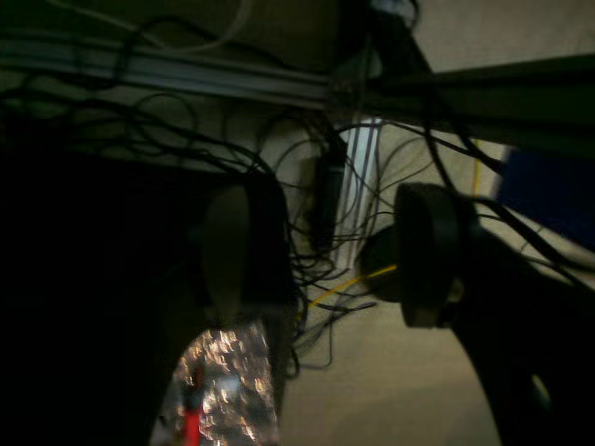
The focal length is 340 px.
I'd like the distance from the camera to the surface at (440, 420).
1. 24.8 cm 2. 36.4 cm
2.
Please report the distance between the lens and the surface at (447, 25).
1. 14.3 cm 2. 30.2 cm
2.
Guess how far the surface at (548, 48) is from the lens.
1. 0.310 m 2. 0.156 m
1.
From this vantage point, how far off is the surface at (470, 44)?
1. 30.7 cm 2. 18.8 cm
1.
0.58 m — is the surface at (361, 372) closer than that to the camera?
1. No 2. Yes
2.
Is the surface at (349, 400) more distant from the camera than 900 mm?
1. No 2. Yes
1.
